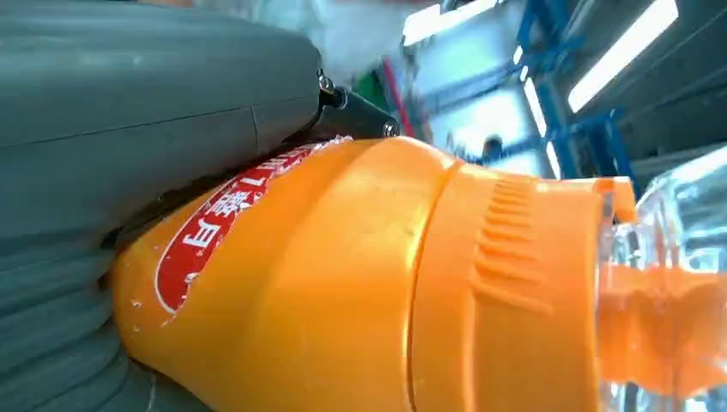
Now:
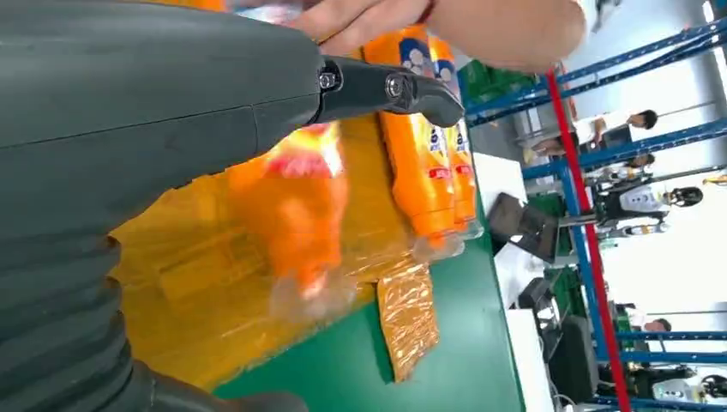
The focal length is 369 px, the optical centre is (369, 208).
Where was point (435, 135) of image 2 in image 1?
hidden
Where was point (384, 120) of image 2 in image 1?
hidden
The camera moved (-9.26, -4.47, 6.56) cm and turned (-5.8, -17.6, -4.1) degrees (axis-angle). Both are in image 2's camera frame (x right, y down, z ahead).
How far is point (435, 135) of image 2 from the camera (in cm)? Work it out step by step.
In image 1: hidden, so can't triangulate
Estimated depth ≈ 41.4 cm
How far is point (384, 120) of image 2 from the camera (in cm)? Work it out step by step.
In image 1: hidden, so can't triangulate
Estimated depth ≈ 42.4 cm
